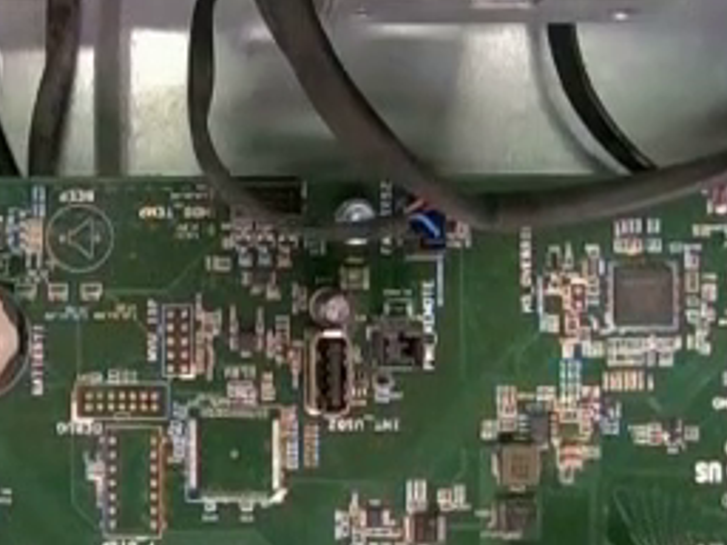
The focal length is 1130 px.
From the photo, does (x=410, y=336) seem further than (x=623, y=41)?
No

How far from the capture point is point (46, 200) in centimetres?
20.1

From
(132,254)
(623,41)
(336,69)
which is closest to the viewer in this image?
(336,69)

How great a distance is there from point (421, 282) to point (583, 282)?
0.029 meters

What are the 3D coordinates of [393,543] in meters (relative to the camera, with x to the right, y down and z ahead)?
(0.005, 0.049, 0.206)

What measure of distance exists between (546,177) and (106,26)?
89 millimetres

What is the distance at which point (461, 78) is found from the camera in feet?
0.741

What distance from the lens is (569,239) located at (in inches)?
8.37

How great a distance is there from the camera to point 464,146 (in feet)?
0.740

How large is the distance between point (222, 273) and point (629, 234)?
0.242ft

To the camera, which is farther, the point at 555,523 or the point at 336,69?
the point at 555,523

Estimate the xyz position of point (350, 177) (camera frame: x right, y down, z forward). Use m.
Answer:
(-0.003, -0.018, 0.216)

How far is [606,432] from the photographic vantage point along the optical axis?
0.212 meters

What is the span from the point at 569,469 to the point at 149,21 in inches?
4.57

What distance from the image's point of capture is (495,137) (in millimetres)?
226

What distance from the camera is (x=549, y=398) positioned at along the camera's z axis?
21.1 cm

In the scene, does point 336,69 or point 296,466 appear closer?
point 336,69

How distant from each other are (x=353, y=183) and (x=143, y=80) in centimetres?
4.8

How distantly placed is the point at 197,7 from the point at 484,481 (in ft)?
0.342

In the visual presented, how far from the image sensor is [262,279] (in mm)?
205

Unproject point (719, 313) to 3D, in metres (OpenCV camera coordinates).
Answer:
(0.063, 0.007, 0.215)

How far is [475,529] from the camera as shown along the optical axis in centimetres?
20.8

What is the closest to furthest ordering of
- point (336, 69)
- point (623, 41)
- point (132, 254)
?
point (336, 69) → point (132, 254) → point (623, 41)
